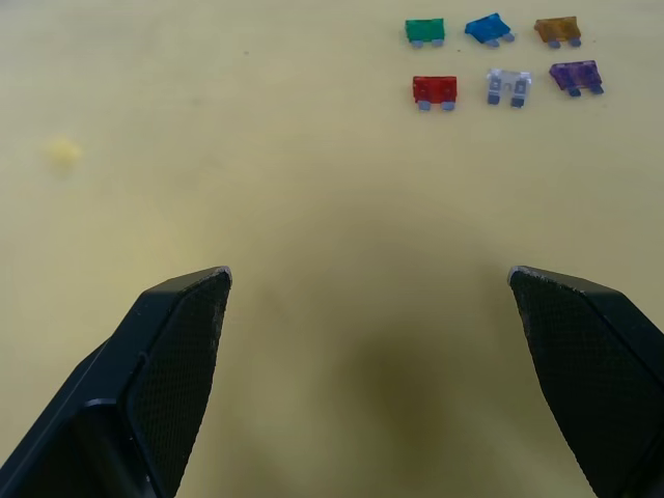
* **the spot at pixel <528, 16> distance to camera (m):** 0.202
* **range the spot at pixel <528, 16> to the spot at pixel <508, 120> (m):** 0.080
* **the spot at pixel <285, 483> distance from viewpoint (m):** 0.089
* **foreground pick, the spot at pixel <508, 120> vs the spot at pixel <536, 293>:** spot at pixel <536, 293>
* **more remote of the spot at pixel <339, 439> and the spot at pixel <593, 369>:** spot at pixel <339, 439>
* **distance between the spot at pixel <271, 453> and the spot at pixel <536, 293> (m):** 0.071
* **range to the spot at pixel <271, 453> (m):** 0.093
